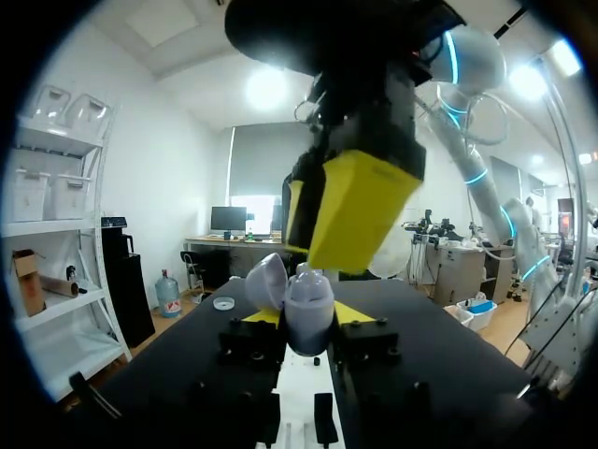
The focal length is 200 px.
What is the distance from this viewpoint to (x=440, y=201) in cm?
253.7

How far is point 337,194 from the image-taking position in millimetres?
53

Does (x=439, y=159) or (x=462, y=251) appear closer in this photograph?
(x=462, y=251)

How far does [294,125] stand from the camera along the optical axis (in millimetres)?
2758

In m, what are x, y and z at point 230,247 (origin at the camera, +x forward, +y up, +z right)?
(2.370, -0.235, -0.989)

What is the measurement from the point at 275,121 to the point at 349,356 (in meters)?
3.212

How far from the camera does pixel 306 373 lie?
24.0 cm

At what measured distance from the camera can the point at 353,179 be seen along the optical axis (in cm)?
4.8

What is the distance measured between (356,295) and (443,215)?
2.773 m

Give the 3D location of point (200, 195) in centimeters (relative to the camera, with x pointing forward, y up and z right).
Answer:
(245.5, 47.8, -151.5)

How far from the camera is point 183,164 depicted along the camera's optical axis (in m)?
2.043

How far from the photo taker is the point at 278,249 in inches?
84.99

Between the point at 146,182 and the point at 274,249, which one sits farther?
the point at 274,249

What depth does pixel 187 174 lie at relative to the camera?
2.143 m

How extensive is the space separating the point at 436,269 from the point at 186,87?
3526 millimetres

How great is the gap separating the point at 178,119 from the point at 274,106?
4.253ft

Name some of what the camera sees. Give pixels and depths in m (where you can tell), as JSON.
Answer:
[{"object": "lavender earbud case", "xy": [308, 310], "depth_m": 0.076}, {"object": "lid", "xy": [266, 282]}]

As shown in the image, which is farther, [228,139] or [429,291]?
[228,139]
